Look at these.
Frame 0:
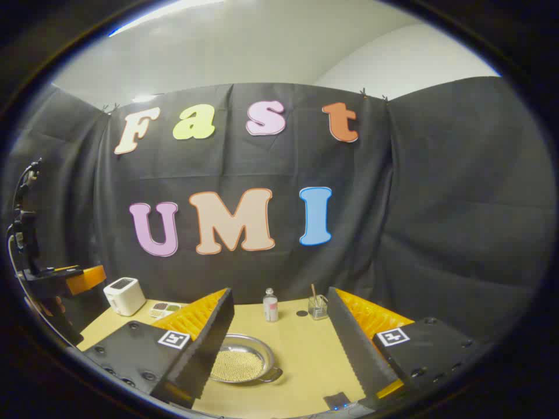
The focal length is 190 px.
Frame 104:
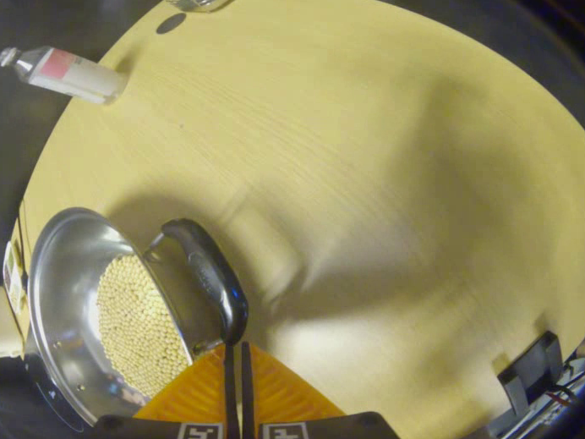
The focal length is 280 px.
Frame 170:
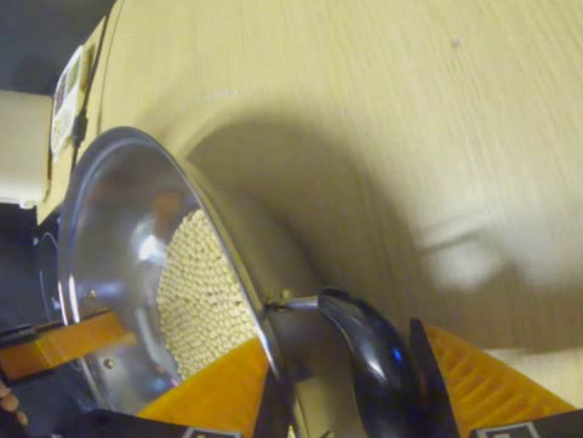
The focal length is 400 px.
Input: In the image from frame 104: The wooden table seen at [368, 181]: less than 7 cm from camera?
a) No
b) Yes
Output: a
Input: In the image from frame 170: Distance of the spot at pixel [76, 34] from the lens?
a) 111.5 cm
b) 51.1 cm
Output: b
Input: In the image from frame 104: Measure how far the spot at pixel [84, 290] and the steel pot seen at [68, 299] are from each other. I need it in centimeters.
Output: 2.7 cm
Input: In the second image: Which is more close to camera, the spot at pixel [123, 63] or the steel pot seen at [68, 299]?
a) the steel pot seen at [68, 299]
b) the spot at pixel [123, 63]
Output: a
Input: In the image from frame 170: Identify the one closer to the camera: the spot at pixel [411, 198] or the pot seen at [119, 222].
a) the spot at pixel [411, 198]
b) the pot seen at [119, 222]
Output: a
